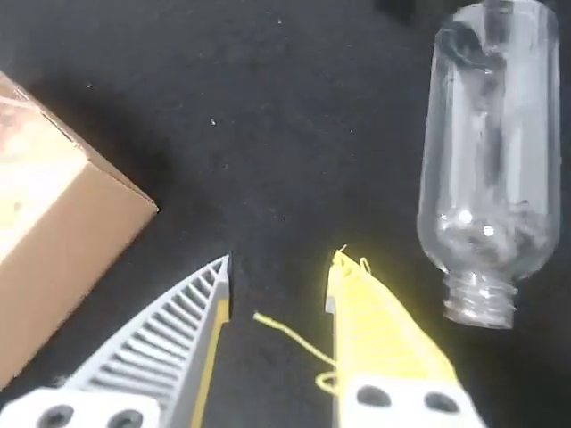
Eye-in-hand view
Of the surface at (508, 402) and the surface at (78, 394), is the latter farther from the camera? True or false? False.
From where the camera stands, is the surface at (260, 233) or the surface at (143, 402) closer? It's the surface at (143, 402).
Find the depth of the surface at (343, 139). Approximately 235 millimeters.
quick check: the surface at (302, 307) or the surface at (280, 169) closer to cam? The closer one is the surface at (302, 307).
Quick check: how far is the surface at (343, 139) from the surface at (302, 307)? Estimated: 100 millimeters.
